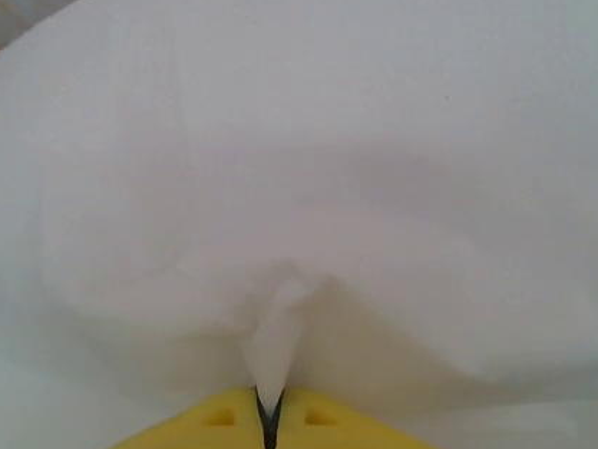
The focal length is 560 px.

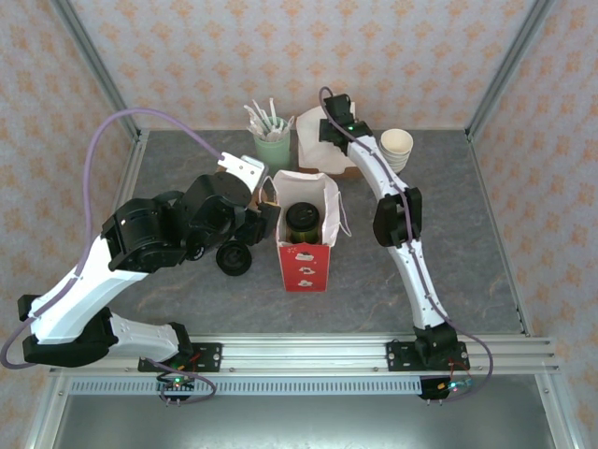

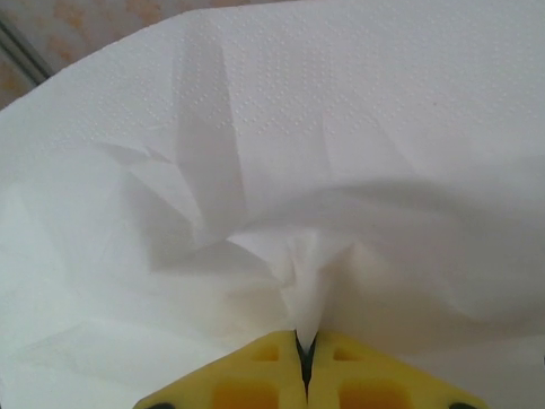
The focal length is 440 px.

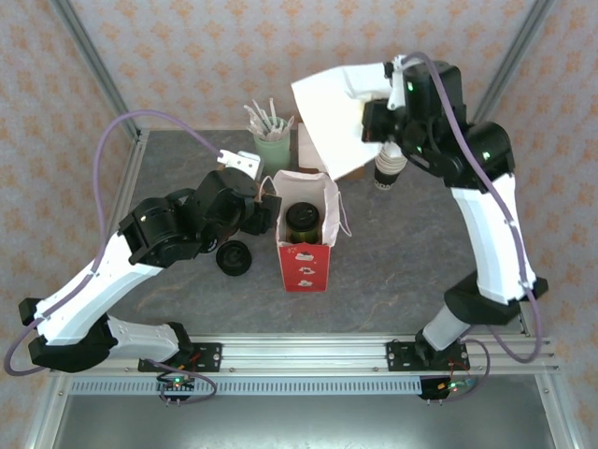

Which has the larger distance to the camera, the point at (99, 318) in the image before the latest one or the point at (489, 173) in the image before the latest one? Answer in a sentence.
That's the point at (99, 318) in the image before the latest one.

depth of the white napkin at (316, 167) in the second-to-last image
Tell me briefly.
11 cm from the camera.

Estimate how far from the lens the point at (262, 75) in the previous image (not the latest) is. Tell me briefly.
It's 11 cm away.

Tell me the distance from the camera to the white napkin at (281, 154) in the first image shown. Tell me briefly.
Approximately 11 cm.

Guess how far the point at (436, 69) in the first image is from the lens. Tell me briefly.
Roughly 11 cm.

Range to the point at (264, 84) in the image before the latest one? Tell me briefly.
Estimated at 11 cm.

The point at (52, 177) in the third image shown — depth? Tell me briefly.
Roughly 13 cm.

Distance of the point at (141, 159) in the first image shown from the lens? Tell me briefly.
About 12 cm.

